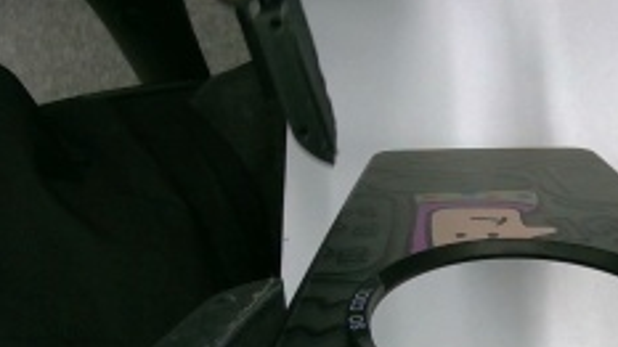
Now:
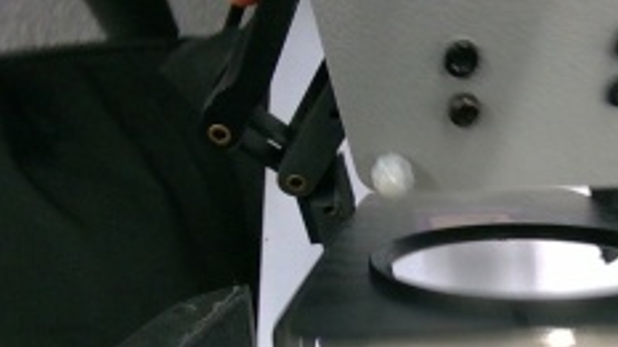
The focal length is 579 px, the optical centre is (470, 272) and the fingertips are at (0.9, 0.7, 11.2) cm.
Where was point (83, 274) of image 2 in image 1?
[104, 285]
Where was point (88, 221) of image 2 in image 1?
[111, 234]
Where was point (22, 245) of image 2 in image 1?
[43, 255]
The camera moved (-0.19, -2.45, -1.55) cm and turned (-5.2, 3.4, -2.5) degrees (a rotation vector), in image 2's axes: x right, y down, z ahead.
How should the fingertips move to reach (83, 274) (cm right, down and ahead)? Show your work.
Match in image 1: (104, 285)
Lens distortion: small
Without the rotation = (104, 285) rotated by (5.2, -3.4, 2.5) degrees = (54, 214)
Parallax in y = 214 - 274 = -60 px
Pixels from centre = 214 - 272 = -58 px
Depth = (focal length * move down - pixels from centre * move ahead) / parallax = (579 * (-2.45) - (-58) * (-1.55)) / (-60) = (-1418.55 - 89.9) / (-60) = -1508.45 / (-60) = 25.1 cm
Right of the camera ~ -16.9 cm
Down from the camera ~ 0.1 cm
From the fingertips = (right, down, depth) - fingertips = (-16.9, 0.1, 25.1) - (0.9, 0.7, 11.2) = (-17.8, -0.6, 13.9) cm
Between the fingers? no
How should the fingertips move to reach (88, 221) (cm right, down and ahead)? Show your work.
Match in image 1: (111, 234)
Lens distortion: small
Without the rotation = (111, 234) rotated by (5.2, -3.4, 2.5) degrees = (60, 161)
Parallax in y = 161 - 221 = -60 px
Pixels from centre = 161 - 272 = -111 px
Depth = (focal length * move down - pixels from centre * move ahead) / parallax = (579 * (-2.45) - (-111) * (-1.55)) / (-60) = (-1418.55 - 172.05) / (-60) = -1590.6 / (-60) = 26.5 cm
Right of the camera ~ -17.7 cm
Down from the camera ~ -2.4 cm
From the fingertips = (right, down, depth) - fingertips = (-17.7, -2.4, 26.5) - (0.9, 0.7, 11.2) = (-18.6, -3.1, 15.3) cm
Between the fingers? no
